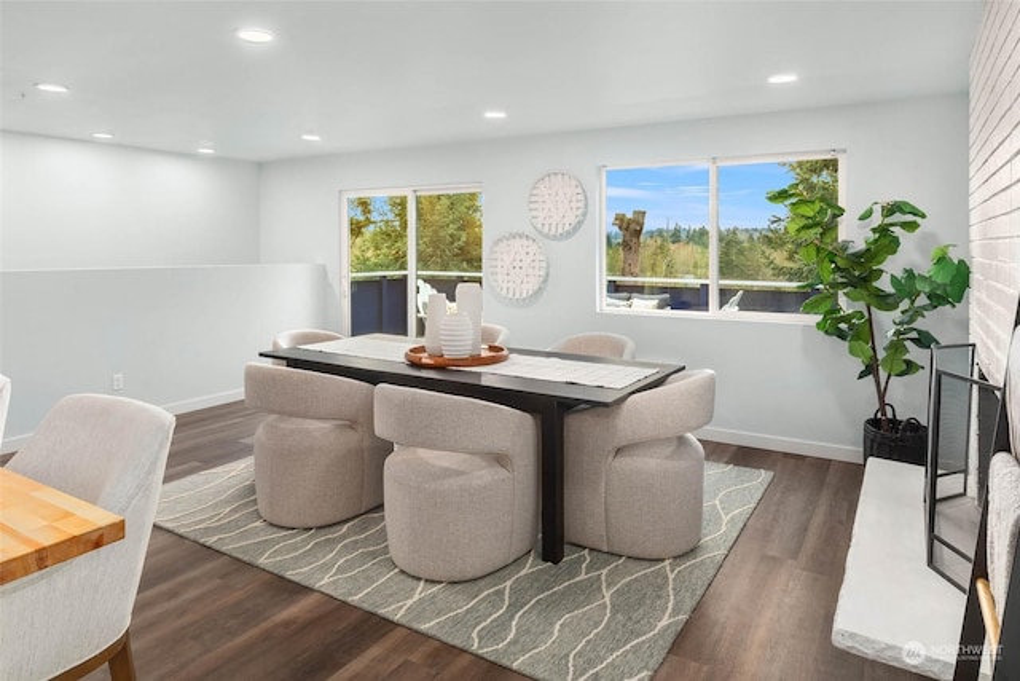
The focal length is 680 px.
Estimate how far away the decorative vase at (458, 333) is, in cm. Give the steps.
Edge pixels: (456, 313), (456, 358)
Physical size ≈ 23.6 cm
Size in the image = 358 - 313 = 45 px
Distance = focal length * physical size / size in the image = 680 * 23.6 / 45 = 356.6 cm
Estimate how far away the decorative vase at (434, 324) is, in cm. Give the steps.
Edge pixels: (438, 293), (432, 355)
Physical size ≈ 33.3 cm
Size in the image = sqrt((438 - 432)^2 + (355 - 293)^2) = 62 px
Distance = focal length * physical size / size in the image = 680 * 33.3 / 62 = 365.2 cm
